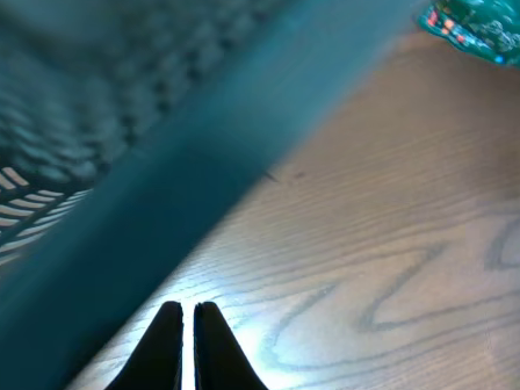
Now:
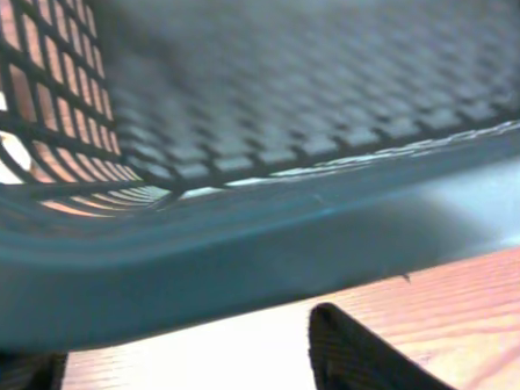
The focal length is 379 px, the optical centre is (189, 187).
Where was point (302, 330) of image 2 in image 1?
[209, 273]
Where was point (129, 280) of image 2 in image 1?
moved
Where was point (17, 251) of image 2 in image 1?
moved
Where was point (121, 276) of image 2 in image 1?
moved
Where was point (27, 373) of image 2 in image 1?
on the gripper
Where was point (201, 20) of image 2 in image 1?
out of view
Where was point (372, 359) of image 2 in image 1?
on the gripper
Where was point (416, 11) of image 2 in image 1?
out of view
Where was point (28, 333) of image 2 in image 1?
on the gripper
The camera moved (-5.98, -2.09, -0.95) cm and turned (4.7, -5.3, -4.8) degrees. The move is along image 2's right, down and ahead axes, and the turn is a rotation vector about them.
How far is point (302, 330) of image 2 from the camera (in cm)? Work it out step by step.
In image 1: (209, 273)
Lens distortion: small
With the camera's turn undone = (209, 273) rotated by (-4.7, 5.3, 4.8) degrees = (236, 310)
Shift in x = 236 − 302 = -66 px
Pixels from centre = 236 − 189 = 47 px
Depth = (focal length × move right − pixels from centre × move ahead) / shift = (379 × (-5.98) − 47 × (-0.95)) / (-66) = (-2266.42 − (-44.65)) / (-66) = -2221.77 / (-66) = 33.7 cm
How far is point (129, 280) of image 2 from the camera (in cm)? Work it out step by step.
In image 1: it moved, so can't triangulate
Estimated depth ≈ 6.6 cm
